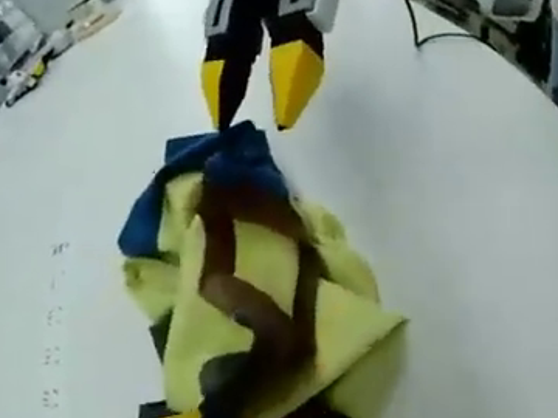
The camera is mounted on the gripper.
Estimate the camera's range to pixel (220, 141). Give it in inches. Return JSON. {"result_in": 8.5}
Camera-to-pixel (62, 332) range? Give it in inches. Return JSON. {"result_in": 9.3}
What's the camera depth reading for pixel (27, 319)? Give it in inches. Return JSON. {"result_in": 10.1}
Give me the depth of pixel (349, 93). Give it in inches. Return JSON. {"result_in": 13.0}
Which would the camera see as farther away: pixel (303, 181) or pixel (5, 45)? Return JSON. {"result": "pixel (5, 45)"}
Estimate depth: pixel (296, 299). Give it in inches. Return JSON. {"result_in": 6.8}
